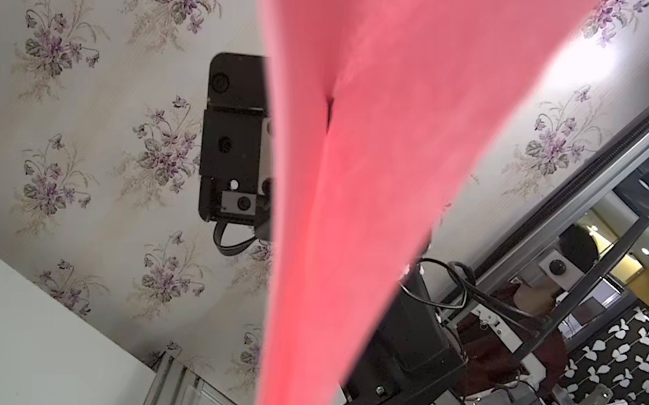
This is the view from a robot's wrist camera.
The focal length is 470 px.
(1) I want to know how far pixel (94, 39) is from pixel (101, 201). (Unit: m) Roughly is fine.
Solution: ~0.24 m
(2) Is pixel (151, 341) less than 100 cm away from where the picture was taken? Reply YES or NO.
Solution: YES
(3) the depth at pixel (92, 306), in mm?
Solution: ~793 mm
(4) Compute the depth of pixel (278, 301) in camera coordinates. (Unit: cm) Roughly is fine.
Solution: ~8 cm
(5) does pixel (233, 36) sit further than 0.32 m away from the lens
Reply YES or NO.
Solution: YES
